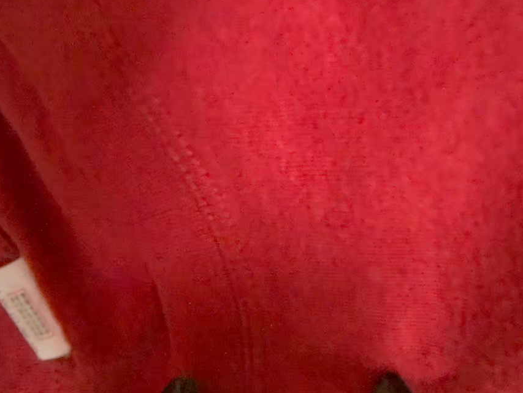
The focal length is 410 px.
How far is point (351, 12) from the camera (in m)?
0.078
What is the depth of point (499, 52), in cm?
7.4
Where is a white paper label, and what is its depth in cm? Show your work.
Location: (13, 280)
Edge pixels: (2, 266), (61, 356)
Apparent span = √((61 - 2)² + (356 - 266)²) = 108 px
Real span ≈ 2.7 cm
Distance = focal length · real span / apparent span = 410 · 2.7 / 108 = 10.2 cm
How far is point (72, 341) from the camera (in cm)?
10.8
